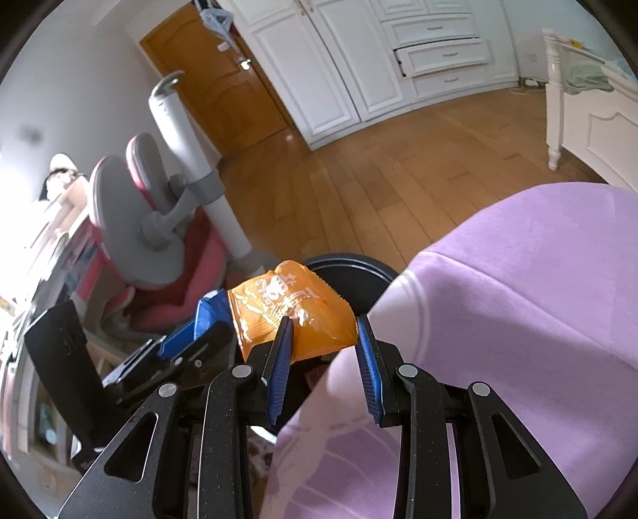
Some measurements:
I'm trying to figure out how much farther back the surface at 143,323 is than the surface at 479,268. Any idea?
18.1 inches.

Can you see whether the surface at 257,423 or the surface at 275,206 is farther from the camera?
The surface at 275,206.

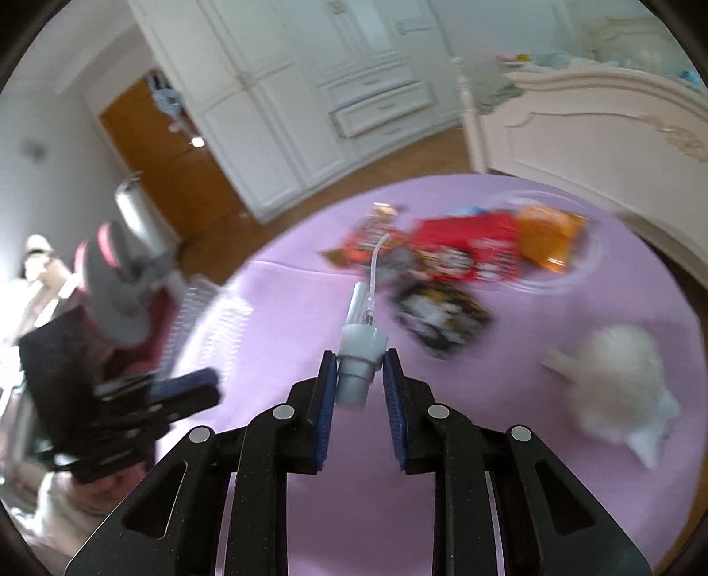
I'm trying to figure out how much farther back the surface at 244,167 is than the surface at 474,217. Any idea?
58.3 inches.

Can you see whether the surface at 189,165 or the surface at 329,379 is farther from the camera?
The surface at 189,165.

